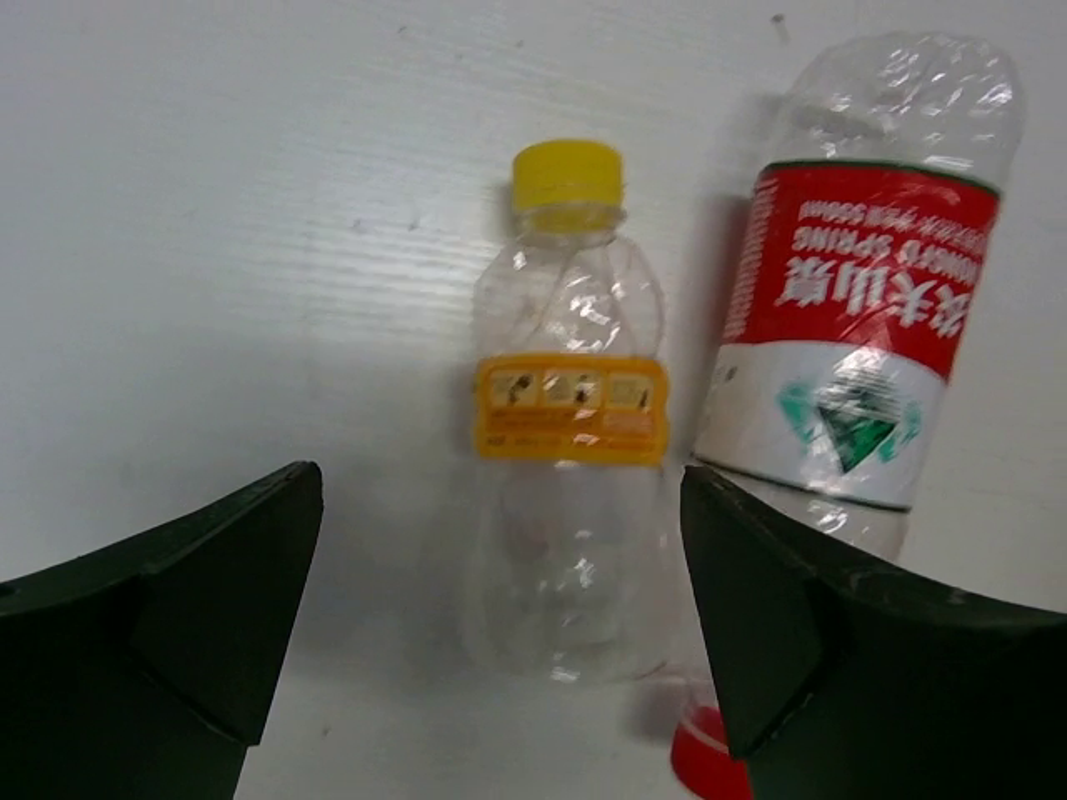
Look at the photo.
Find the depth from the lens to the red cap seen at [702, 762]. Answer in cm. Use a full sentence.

In camera coordinates, the red cap seen at [702, 762] has a depth of 20.1 centimeters.

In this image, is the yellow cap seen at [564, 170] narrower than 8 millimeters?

no

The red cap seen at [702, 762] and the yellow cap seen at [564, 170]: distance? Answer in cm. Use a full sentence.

In the real scene, the red cap seen at [702, 762] and the yellow cap seen at [564, 170] are separated by 18.2 centimeters, point to point.

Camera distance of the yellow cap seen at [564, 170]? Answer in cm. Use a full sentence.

The yellow cap seen at [564, 170] appears at a camera distance of 18.1 centimeters.

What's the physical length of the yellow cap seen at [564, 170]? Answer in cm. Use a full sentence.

The longest measurement of the yellow cap seen at [564, 170] is around 3.0 centimeters.

